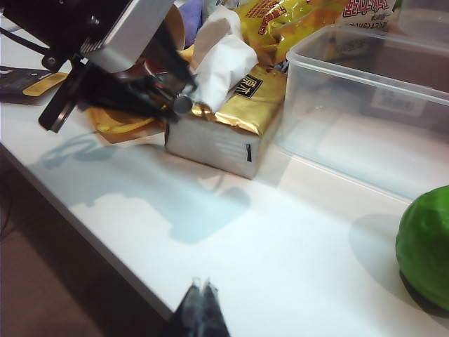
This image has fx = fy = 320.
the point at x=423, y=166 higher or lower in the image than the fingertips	Higher
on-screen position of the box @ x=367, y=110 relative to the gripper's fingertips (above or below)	Above
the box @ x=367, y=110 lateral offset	Right 5 in
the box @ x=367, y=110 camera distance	11 in
